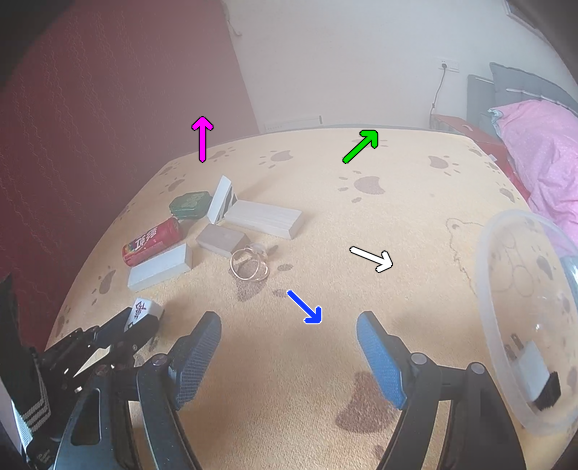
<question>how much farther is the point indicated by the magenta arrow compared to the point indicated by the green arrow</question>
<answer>39.4 centimetres</answer>
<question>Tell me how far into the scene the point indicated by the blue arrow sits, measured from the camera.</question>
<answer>16.1 centimetres</answer>
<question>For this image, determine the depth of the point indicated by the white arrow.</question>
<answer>17.8 centimetres</answer>
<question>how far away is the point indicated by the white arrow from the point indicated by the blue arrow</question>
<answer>7.8 centimetres</answer>
